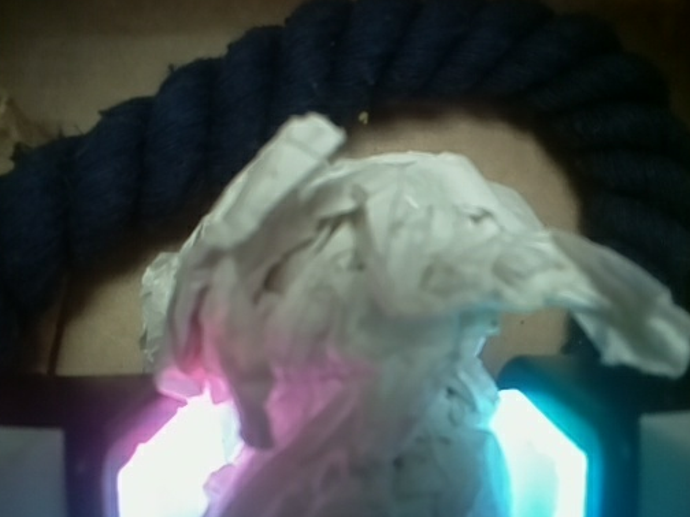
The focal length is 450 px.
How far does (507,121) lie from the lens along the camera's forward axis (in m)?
0.101

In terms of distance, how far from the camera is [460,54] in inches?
3.49

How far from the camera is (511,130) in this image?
0.331ft

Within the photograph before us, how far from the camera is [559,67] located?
0.091 metres

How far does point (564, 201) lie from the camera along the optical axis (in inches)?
4.00

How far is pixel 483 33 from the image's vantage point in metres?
0.088

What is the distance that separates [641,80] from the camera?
8.9 cm

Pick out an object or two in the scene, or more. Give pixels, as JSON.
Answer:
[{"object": "white paper", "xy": [379, 360]}, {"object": "blue rope", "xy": [325, 86]}]

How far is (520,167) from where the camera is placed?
0.331 ft
